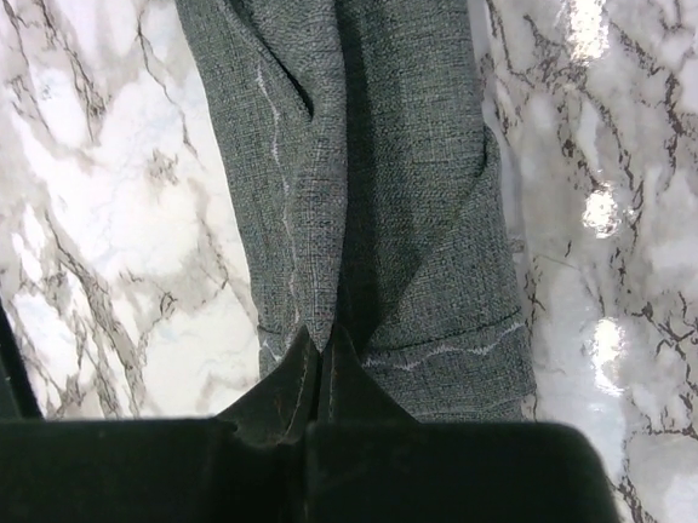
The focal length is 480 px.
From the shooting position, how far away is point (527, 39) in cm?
13.6

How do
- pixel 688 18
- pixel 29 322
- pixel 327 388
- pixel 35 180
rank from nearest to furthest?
pixel 327 388, pixel 688 18, pixel 35 180, pixel 29 322

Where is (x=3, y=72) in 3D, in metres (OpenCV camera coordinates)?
(-0.160, -0.088, 0.218)

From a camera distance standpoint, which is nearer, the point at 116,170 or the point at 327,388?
the point at 327,388

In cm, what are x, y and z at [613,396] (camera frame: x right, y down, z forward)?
(8.6, 4.4, 15.2)

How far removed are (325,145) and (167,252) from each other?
4.27 inches

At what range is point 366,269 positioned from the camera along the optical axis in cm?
15.7

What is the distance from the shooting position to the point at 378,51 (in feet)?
0.473

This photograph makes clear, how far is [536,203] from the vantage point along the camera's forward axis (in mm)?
147

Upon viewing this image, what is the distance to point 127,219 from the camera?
212 mm

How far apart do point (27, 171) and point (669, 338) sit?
276 mm

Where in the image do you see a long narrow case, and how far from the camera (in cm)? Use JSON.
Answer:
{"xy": [378, 164], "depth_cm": 15.1}

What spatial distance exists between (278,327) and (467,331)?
66mm

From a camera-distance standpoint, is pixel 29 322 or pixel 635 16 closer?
pixel 635 16

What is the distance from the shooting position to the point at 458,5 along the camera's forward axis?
0.450 feet

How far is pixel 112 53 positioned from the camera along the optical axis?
192 millimetres

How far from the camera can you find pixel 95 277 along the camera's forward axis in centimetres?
23.0

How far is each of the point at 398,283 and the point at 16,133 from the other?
201 mm
